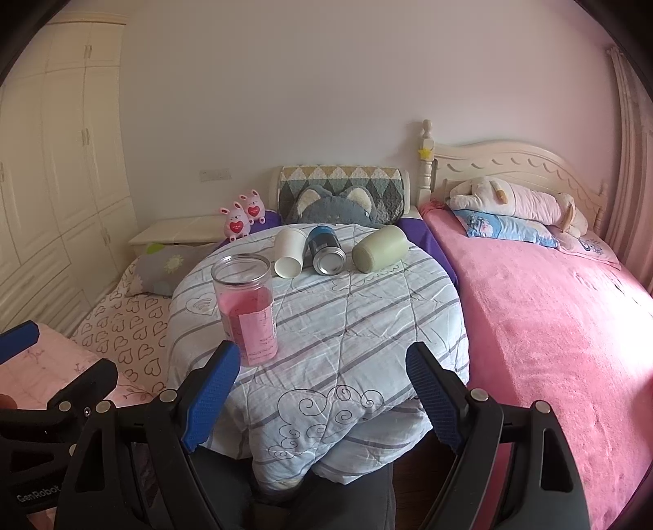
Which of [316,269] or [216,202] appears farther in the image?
[216,202]

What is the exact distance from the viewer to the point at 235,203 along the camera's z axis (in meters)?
0.963

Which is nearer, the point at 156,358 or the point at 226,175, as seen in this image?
the point at 156,358

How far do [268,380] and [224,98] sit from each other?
5.379ft

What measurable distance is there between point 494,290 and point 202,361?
0.800 m

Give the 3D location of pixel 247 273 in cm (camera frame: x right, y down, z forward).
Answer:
(-8.2, -0.6, 26.8)

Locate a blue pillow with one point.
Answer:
(506, 228)

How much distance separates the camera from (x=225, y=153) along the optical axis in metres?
1.397

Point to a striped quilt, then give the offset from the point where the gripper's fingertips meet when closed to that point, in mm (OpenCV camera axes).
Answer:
[359,318], offset (56, 23, 248)

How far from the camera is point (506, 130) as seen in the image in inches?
39.49

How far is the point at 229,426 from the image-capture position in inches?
13.76

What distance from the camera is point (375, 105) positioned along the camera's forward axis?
1119mm

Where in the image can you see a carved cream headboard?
(514, 163)

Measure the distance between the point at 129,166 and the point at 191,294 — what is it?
1981 millimetres

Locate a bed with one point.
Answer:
(551, 310)

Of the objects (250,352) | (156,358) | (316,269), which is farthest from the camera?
(156,358)

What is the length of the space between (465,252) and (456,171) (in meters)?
0.650

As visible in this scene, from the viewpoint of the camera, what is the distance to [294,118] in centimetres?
123.3

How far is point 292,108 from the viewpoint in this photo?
1197 millimetres

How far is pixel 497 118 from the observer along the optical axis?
3.218 feet

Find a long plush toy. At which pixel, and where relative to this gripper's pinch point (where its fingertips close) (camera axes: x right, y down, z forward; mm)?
(518,200), offset (1071, -468, 881)

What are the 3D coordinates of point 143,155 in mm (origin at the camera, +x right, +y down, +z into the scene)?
(-1408, -983, 1437)
